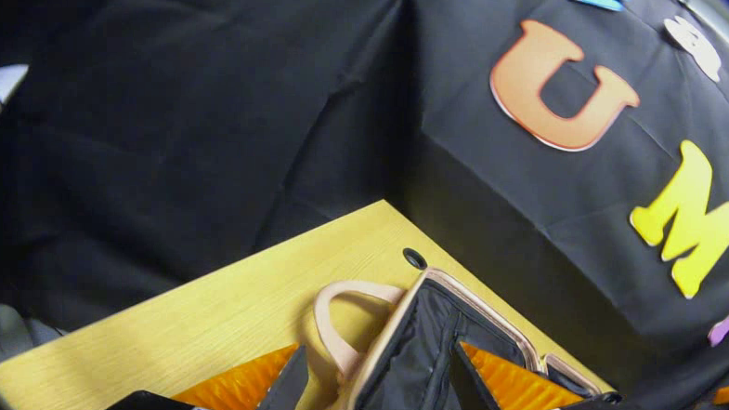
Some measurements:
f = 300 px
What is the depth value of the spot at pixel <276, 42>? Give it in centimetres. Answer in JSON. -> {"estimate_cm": 46.0}
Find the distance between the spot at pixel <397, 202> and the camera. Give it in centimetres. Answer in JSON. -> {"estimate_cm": 63.1}
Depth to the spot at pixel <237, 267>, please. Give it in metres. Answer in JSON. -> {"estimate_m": 0.241}
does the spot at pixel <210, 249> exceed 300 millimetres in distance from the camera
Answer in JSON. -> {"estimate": true}
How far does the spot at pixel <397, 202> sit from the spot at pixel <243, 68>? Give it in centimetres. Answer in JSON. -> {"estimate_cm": 44.5}
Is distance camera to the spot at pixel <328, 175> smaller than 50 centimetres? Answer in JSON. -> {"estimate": false}
